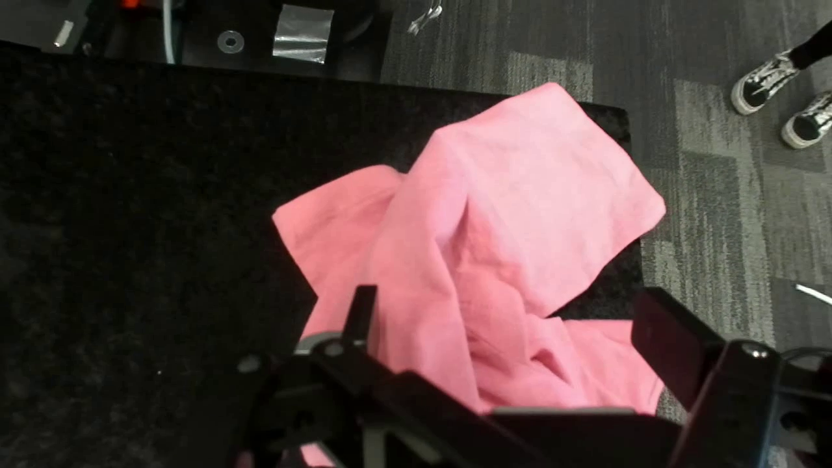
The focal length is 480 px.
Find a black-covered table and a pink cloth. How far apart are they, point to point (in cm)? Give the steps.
Black-covered table: at (162, 228), depth ≈ 23.8 cm
Pink cloth: at (500, 240), depth ≈ 23.1 cm
Difference across the image ≈ 16.8 cm
Depth difference = 23.8 - 23.1 = 0.7 cm
Straight-line distance = √(difference across the image² + depth difference²) = √(16.8² + 0.7²) = 16.8 cm
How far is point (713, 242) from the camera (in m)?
1.26
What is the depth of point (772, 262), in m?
1.27
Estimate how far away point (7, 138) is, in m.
0.24
